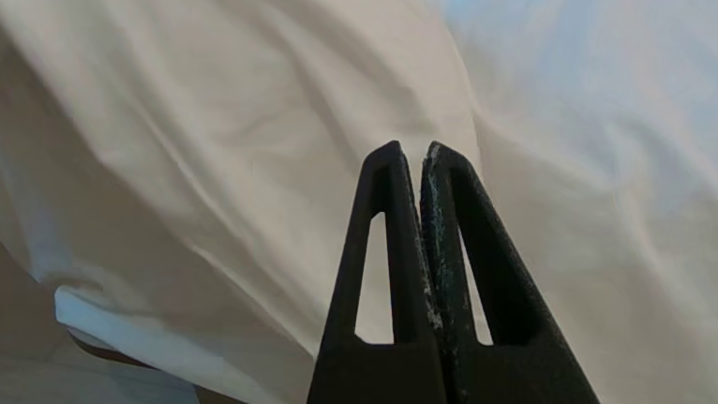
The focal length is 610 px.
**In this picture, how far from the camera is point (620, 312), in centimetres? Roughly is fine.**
26cm

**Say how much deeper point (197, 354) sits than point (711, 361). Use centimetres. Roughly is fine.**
26cm

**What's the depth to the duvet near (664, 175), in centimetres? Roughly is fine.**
27cm

